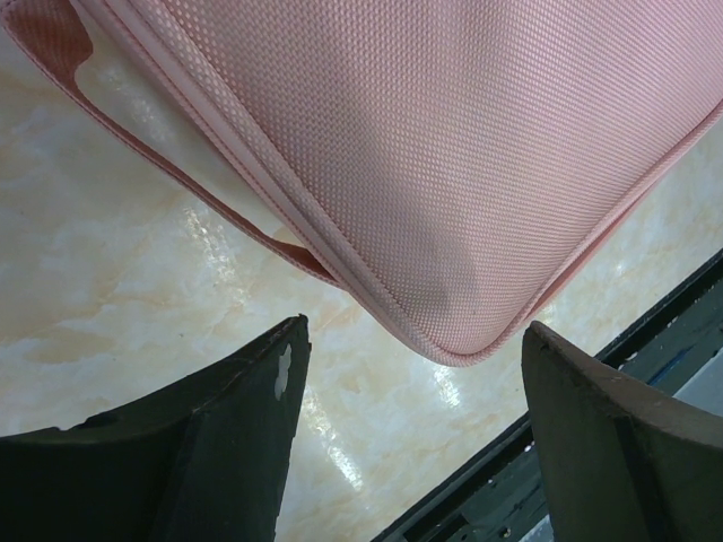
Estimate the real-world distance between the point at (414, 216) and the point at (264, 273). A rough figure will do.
~0.11 meters

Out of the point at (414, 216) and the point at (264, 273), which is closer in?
the point at (414, 216)

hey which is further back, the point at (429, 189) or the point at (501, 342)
the point at (501, 342)

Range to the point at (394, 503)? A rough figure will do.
~0.36 meters

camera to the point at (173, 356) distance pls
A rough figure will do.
~0.23 meters

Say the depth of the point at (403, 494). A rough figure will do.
~0.36 meters

